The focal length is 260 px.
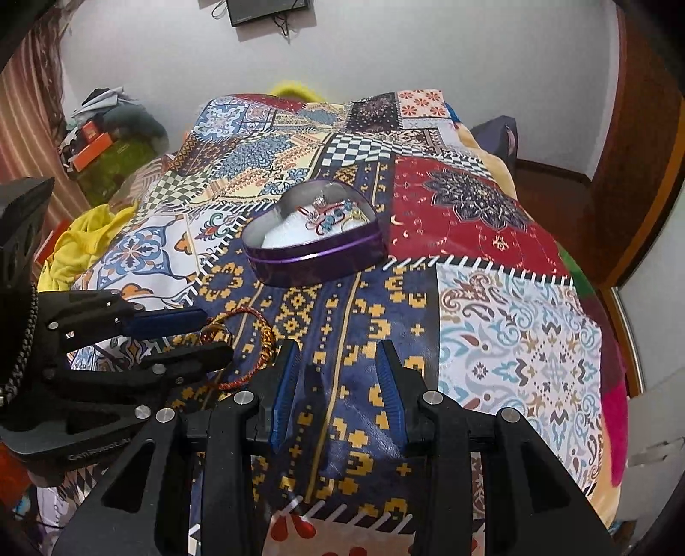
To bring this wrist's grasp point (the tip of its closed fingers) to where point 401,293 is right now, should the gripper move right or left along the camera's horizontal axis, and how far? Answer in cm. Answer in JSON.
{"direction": "right", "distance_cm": 3.9}

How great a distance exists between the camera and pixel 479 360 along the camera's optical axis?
0.116m

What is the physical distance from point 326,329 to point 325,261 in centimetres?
4.4

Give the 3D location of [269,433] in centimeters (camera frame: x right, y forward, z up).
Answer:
(-1.8, 6.2, -4.1)

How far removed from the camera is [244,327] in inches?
6.66

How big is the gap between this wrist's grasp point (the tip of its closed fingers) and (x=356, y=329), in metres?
0.023

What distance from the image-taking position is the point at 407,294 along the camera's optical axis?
15.4cm

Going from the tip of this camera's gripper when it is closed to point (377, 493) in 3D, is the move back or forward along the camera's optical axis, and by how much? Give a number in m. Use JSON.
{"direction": "back", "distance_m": 0.040}

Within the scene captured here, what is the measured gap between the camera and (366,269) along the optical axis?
0.183 metres

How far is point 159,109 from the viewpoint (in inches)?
44.89

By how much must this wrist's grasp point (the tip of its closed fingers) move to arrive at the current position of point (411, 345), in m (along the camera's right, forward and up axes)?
(0.039, 0.002, 0.004)

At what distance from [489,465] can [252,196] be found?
31.5 cm

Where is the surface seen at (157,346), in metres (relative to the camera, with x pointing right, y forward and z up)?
(-0.134, 0.164, -0.048)

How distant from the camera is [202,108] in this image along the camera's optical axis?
552 mm

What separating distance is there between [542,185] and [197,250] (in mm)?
1847

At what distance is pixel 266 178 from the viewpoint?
0.304 meters

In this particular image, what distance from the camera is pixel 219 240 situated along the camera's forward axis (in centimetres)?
24.7

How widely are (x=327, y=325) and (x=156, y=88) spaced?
73.02 inches

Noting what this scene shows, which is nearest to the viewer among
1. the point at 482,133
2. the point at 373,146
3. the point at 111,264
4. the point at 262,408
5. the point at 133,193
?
the point at 262,408

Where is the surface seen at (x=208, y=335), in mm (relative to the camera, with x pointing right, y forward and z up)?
(-87, 168, -36)

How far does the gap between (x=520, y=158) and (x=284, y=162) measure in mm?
1685

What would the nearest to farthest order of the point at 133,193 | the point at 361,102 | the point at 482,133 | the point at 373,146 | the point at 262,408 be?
the point at 262,408 → the point at 373,146 → the point at 361,102 → the point at 133,193 → the point at 482,133

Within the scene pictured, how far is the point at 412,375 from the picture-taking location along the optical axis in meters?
0.090

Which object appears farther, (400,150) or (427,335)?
(400,150)

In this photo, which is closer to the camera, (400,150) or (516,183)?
(400,150)

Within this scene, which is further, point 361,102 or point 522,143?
point 522,143

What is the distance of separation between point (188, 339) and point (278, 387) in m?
0.124
